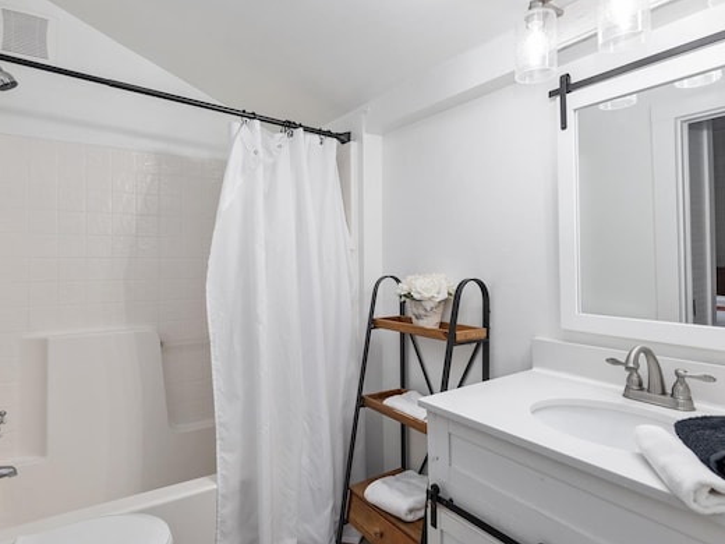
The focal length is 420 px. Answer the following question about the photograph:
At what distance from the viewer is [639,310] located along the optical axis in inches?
49.6

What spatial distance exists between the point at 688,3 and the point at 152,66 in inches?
90.1

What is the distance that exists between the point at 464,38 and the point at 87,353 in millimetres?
2153

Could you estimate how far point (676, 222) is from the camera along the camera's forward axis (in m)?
1.18

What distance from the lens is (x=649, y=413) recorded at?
1.10 meters

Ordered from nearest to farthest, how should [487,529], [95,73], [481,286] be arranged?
[487,529] → [481,286] → [95,73]

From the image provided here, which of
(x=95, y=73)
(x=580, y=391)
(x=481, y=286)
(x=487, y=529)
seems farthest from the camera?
(x=95, y=73)

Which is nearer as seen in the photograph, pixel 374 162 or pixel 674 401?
pixel 674 401

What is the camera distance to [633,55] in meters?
1.23

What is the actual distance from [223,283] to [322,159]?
2.52 ft

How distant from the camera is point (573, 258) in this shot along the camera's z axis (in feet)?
4.54

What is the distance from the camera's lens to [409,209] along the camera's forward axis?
2016 mm

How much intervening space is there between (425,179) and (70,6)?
1.82 metres

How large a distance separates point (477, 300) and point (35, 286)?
1989 millimetres

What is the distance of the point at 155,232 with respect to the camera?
2.26 meters

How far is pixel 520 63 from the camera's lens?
48.0 inches

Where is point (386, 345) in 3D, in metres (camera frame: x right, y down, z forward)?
(0.12, 0.37, 2.16)

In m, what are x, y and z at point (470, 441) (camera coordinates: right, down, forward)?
(0.28, 0.43, 1.10)

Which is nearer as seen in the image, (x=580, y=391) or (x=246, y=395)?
(x=580, y=391)

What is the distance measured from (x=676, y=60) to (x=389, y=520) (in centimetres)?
169

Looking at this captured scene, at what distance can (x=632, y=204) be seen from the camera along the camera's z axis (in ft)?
4.17

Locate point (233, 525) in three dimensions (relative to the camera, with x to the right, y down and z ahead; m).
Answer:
(-0.51, 1.00, 1.69)
